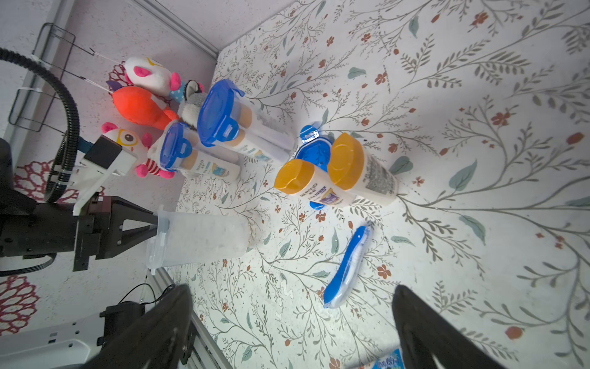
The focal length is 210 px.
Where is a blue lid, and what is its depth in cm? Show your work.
Location: (218, 127)
Endpoints: (216, 140), (225, 79)
Size in the image = √((225 − 216)² + (140 − 79)²) = 62 px
True size ≈ 8.2 cm
Distance from the camera = focal length × true size / size in the image = 210 × 8.2 / 62 = 27.8 cm
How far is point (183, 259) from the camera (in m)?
0.311
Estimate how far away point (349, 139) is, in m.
0.167
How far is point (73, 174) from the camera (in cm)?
24.7
